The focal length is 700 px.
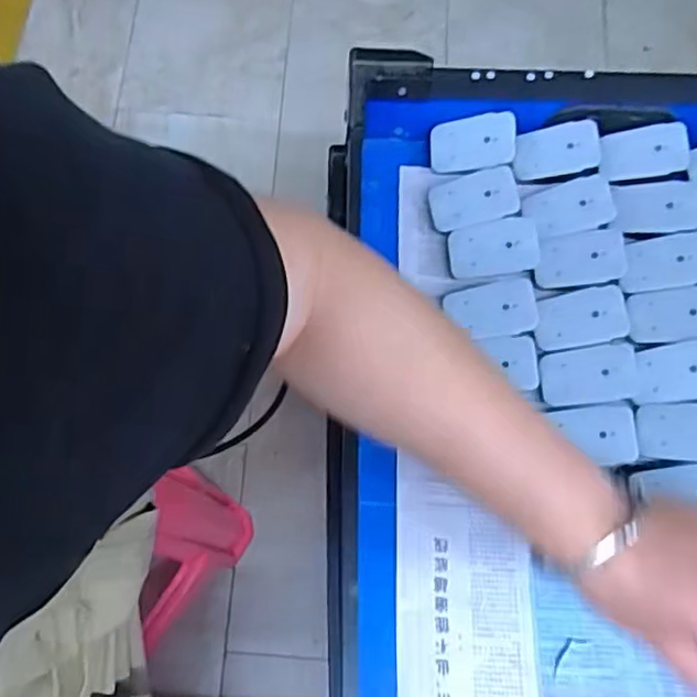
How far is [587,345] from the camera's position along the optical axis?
1.849 ft

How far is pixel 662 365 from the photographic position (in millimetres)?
560

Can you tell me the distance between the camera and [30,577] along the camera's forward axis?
0.23 m

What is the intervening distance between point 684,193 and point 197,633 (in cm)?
83.7

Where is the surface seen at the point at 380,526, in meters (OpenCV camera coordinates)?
(0.022, 0.134, 0.522)

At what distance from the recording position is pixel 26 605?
9.20 inches

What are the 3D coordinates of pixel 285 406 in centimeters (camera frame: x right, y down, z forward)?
(-9.6, 8.9, 103.8)

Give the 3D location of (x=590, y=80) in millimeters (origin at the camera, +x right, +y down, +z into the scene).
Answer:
(189, -209, 586)

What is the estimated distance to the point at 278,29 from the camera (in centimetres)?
137.3

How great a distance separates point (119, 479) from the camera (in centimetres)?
24.7

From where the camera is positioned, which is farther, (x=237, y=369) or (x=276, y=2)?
(x=276, y=2)

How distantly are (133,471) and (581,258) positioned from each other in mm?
441

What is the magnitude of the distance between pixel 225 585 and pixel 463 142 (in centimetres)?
67.4

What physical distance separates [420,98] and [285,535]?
26.34 inches

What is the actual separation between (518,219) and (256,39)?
37.97 inches

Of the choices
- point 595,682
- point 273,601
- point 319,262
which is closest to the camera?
point 319,262

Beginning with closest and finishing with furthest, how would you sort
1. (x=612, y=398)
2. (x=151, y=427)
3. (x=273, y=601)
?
(x=151, y=427)
(x=612, y=398)
(x=273, y=601)

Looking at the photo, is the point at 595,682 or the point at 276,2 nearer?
the point at 595,682

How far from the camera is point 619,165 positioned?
61.5 cm

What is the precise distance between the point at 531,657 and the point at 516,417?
249 millimetres

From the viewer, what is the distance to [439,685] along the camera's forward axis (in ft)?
1.58

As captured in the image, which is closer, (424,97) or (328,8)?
(424,97)

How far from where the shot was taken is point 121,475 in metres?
0.25
